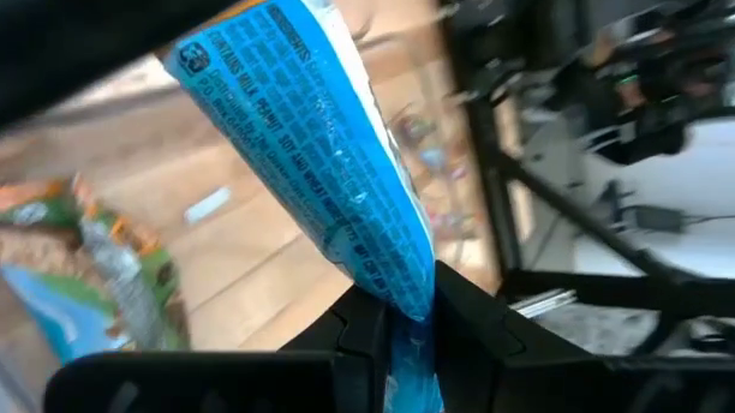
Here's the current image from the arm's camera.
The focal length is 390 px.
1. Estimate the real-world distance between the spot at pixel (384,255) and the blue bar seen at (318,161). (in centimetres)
2.3 cm.
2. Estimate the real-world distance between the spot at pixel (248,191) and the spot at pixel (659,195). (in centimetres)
431.2 cm.
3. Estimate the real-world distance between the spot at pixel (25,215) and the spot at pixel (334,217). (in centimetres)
16.9 cm.
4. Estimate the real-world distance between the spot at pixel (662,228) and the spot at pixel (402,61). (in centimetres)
419.8 cm.
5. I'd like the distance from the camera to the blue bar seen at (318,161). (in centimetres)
7.0 cm.
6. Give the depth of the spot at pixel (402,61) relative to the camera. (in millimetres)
424 mm.
